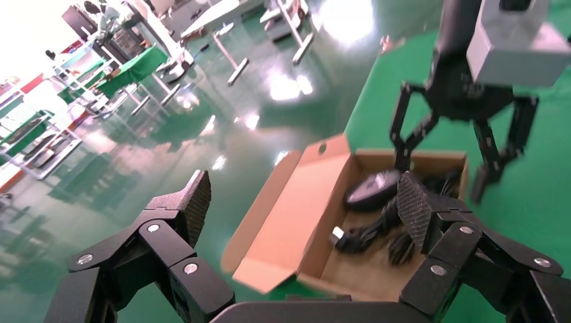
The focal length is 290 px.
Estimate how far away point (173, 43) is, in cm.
471.1
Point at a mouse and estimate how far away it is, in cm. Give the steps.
Location: (372, 189)
Opposite edges: (364, 179), (384, 203)
Apparent span = √((384 - 364)² + (203 - 179)²) = 31 px
Actual span ≈ 5.2 cm
Distance = focal length · actual span / apparent span = 290 · 5.2 / 31 = 48.6 cm
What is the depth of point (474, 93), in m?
0.286
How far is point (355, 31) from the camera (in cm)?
273.5
